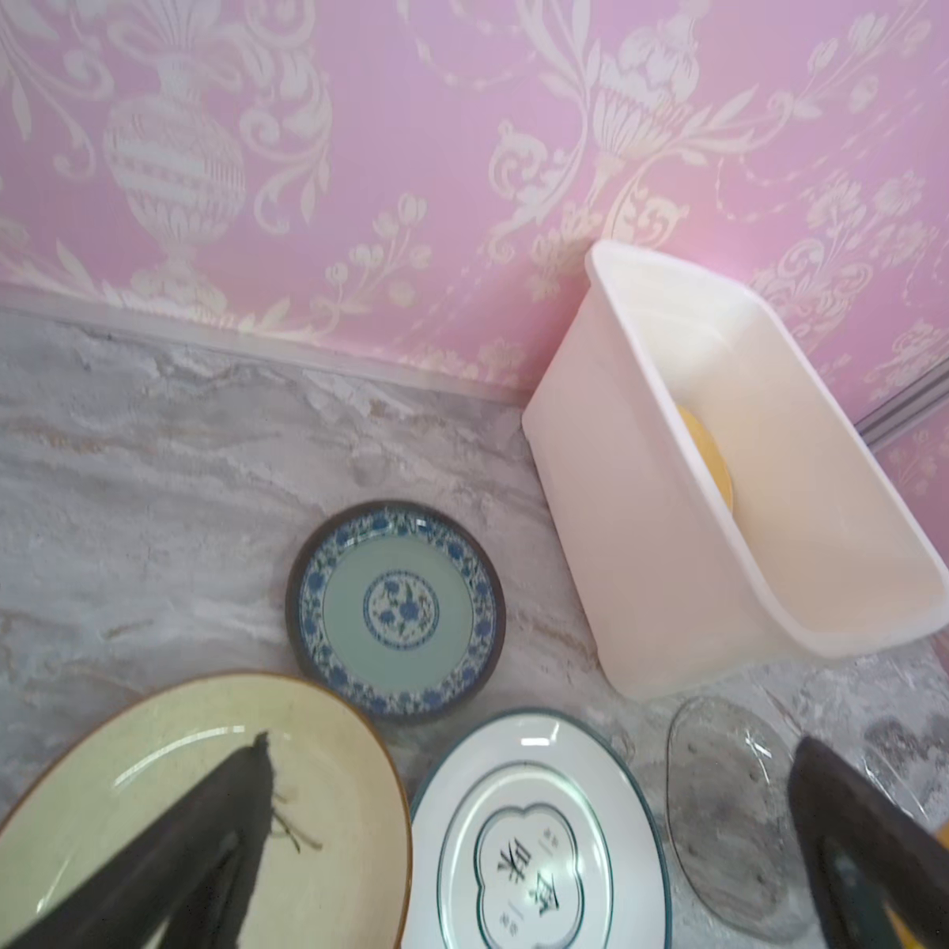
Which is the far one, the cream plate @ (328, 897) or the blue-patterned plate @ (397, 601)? The blue-patterned plate.
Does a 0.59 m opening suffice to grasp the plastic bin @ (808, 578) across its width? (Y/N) Y.
